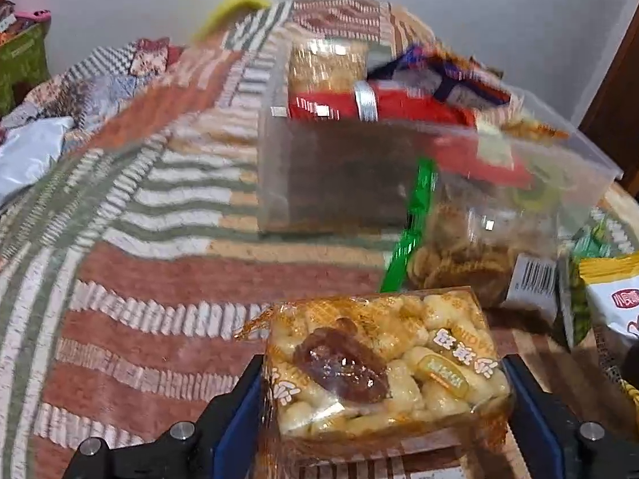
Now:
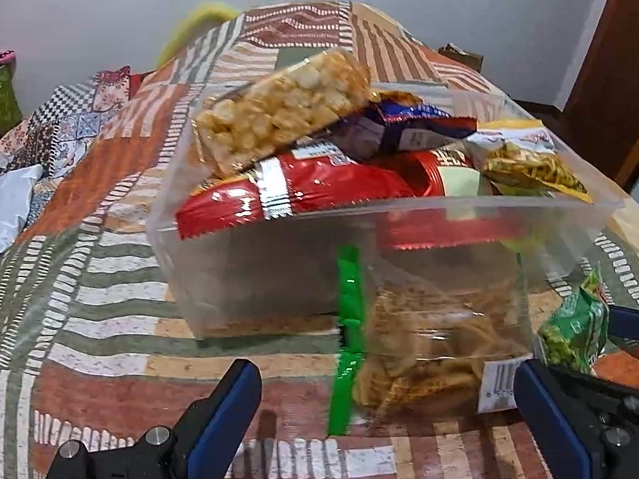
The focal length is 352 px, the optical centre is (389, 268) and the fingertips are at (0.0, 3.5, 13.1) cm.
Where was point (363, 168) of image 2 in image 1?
[428, 104]
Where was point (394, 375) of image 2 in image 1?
[445, 255]
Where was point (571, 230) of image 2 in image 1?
[575, 200]
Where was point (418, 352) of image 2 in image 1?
[469, 238]
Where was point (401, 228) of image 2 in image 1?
[453, 155]
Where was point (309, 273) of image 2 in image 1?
[370, 185]
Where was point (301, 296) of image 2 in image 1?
[360, 202]
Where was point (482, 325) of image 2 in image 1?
[514, 229]
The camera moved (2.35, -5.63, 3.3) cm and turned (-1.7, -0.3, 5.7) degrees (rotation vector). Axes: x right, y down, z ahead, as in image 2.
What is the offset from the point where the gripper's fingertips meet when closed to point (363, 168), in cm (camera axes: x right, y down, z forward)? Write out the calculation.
In image 1: (428, 104)
Lens distortion: too large to triangulate
Estimated depth ≈ 13.4 cm
Right of the camera = (x − centre x) × depth / focal length = (363 − 389) × 13.4 / 352 = -1.0 cm
Down from the camera = (y − centre y) × depth / focal length = (168 − 268) × 13.4 / 352 = -3.8 cm
Offset = (right, down, depth) − fingertips = (-1.0, -3.8, 13.4) − (0.0, 3.5, 13.1) = (-1.0, -7.3, 0.3) cm
Between the fingers? no
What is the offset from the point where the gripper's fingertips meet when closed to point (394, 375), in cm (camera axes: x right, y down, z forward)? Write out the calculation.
In image 1: (445, 255)
Lens distortion: small
Without the rotation = (445, 255) rotated by (1.7, 0.3, -5.7) degrees = (445, 239)
Parallax in y = 239 − 375 = -136 px
Pixels from centre = 239 − 268 = -29 px
Depth = (focal length × move down − pixels from centre × move ahead) / parallax = (352 × (-5.63) − (-29) × 3.3) / (-136) = (-1981.76 − (-95.7)) / (-136) = -1886.06 / (-136) = 13.9 cm
Right of the camera ≈ 0.2 cm
Down from the camera ≈ 4.4 cm
Offset = (right, down, depth) − fingertips = (0.2, 4.4, 13.9) − (0.0, 3.5, 13.1) = (0.2, 0.9, 0.8) cm
Between the fingers? maybe
